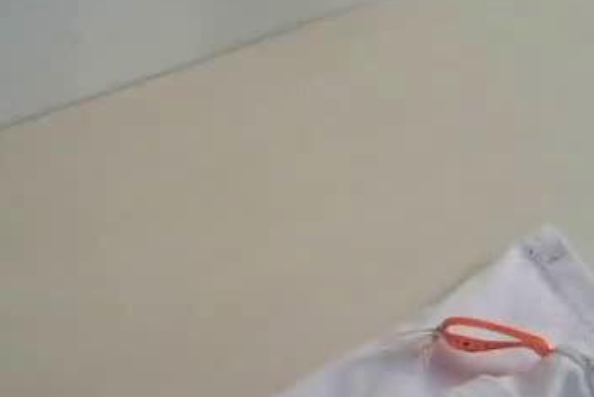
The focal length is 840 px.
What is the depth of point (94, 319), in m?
0.432
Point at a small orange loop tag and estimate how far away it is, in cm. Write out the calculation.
Position in the image: (516, 339)
Endpoints: (438, 333), (541, 338)
Apparent size = √((541 - 438)² + (338 - 333)²) = 103 px
Physical size ≈ 5.0 cm
Distance = focal length · physical size / apparent size = 840 · 5.0 / 103 = 40.8 cm
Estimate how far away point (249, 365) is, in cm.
41.5
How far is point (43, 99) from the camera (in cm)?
51.2
